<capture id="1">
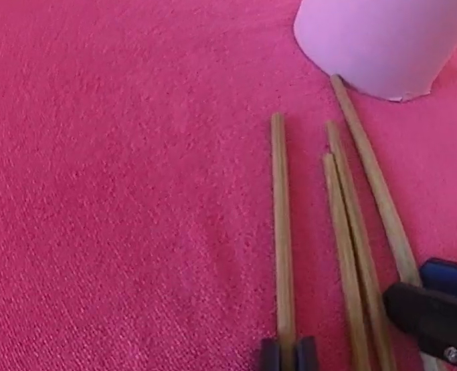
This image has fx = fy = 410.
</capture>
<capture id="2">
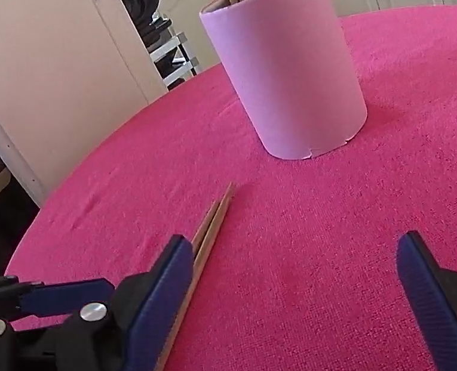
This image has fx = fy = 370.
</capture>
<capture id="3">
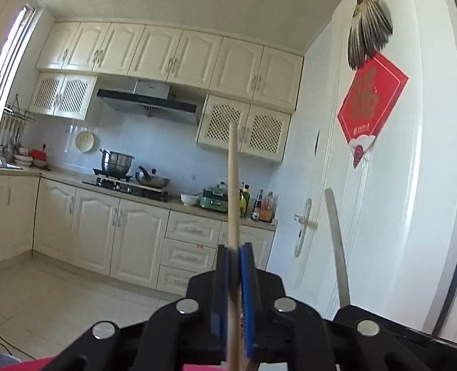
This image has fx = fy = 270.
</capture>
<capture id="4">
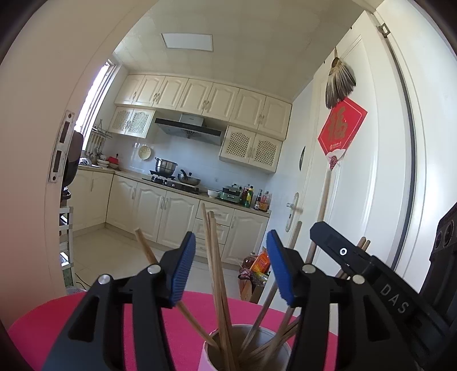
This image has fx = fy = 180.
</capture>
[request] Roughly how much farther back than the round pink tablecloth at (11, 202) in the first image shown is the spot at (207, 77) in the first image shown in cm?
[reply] It's 4.2 centimetres deeper.
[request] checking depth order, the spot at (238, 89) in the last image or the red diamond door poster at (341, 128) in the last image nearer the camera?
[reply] It looks like the red diamond door poster at (341, 128) in the last image is nearer.
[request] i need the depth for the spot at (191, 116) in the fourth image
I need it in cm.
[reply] It's 208.5 centimetres away.
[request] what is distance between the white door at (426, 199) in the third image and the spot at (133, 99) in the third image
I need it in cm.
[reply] That's roughly 213.1 centimetres.
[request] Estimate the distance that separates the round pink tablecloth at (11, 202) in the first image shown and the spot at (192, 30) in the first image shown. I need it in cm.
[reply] roughly 11.6 centimetres
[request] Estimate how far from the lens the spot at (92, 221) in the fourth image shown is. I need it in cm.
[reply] About 156.5 centimetres.
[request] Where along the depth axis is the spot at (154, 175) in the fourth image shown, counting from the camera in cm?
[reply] About 210.2 centimetres.
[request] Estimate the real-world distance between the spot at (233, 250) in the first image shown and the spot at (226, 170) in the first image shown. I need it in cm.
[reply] Roughly 3.2 centimetres in a straight line.
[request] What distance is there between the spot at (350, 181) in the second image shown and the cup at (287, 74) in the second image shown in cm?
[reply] Somewhere around 7.0 centimetres.
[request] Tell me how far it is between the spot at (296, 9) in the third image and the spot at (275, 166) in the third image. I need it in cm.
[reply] 135.2 centimetres or so.
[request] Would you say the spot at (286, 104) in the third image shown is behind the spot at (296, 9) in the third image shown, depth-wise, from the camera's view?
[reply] yep
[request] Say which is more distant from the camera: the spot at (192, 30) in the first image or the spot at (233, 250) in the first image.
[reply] That's the spot at (192, 30) in the first image.
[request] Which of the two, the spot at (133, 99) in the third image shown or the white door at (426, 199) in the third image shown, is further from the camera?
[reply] Probably the spot at (133, 99) in the third image shown.
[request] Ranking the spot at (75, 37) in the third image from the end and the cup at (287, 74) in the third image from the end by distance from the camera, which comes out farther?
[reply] The spot at (75, 37) in the third image from the end lies farther out.
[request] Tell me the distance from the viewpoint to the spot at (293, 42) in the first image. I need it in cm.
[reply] Roughly 20.0 centimetres from the viewpoint.
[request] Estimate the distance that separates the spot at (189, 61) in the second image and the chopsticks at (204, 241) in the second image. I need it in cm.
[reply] 93.7 centimetres or so.
